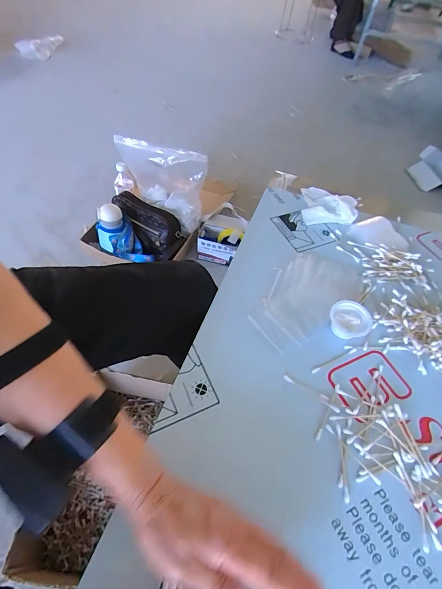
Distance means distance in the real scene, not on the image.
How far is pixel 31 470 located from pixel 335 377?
1.072 feet

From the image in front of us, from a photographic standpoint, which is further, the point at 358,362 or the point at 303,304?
the point at 303,304

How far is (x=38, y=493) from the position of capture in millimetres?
217

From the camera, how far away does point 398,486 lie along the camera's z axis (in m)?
0.321

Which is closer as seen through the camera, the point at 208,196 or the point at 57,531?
the point at 57,531

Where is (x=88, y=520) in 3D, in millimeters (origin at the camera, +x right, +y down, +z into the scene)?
(-258, 440, 601)

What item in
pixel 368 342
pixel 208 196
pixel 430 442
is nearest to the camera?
pixel 430 442

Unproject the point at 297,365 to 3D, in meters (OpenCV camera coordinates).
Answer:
(0.098, 0.091, 0.393)

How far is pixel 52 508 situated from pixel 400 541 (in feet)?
1.027

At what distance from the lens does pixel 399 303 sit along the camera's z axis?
0.439 m

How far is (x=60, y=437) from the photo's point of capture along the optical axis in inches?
9.45

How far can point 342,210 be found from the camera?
53.9 centimetres

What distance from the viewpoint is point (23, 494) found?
0.218 metres

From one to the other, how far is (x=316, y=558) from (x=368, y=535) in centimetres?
5.7

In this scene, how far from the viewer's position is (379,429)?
34.8cm

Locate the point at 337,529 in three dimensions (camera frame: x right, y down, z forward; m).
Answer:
(0.112, 0.228, 0.299)

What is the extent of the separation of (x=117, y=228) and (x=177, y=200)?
0.214 metres

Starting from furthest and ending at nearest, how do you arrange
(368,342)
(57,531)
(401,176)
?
(401,176)
(57,531)
(368,342)

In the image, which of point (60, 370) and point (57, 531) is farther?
point (57, 531)

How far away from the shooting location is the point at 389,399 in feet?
1.240

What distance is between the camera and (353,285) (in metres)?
0.472

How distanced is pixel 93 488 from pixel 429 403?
0.611 meters
